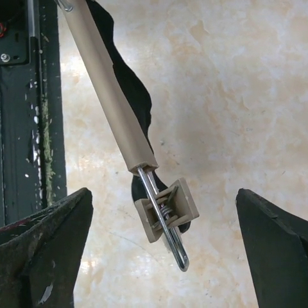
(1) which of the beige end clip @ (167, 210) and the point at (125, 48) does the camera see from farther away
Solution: the point at (125, 48)
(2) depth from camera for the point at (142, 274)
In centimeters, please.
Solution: 45.0 centimeters
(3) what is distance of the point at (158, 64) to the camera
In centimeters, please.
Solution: 47.6 centimeters
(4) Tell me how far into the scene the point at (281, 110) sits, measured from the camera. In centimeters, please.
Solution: 45.3 centimeters
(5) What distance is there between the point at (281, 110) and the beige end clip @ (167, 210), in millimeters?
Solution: 391 millimeters
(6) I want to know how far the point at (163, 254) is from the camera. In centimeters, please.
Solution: 45.0 centimeters
